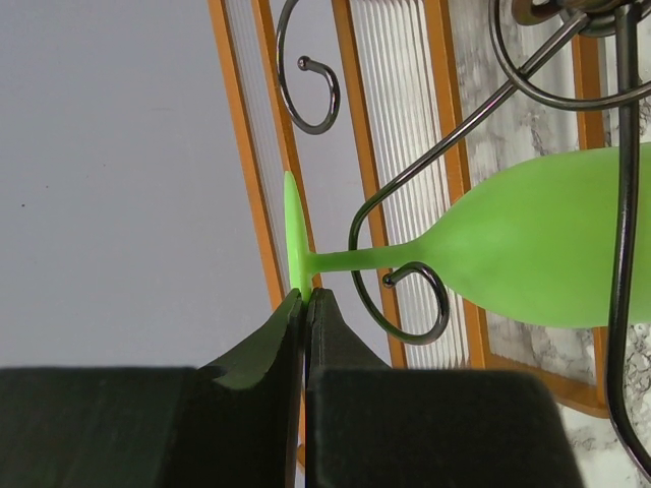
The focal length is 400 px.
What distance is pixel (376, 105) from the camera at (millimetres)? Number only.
463

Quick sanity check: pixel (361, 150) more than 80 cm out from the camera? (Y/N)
N

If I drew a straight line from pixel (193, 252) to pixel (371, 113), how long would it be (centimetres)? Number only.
29.0

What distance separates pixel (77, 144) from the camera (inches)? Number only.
17.9

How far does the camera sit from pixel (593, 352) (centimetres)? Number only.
43.4

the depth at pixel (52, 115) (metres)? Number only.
0.441

